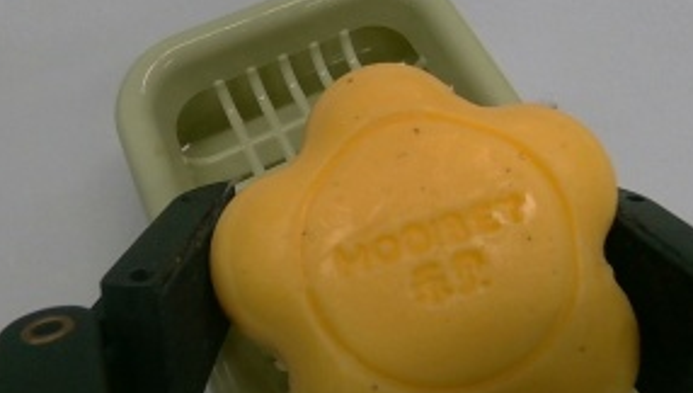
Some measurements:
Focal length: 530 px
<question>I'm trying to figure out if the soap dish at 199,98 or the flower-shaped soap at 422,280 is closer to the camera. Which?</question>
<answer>The flower-shaped soap.</answer>
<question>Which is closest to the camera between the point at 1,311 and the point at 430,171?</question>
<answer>The point at 430,171.</answer>
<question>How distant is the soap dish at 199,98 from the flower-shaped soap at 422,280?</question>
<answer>8.8 cm.</answer>
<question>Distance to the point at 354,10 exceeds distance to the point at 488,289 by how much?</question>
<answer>6.8 cm.</answer>
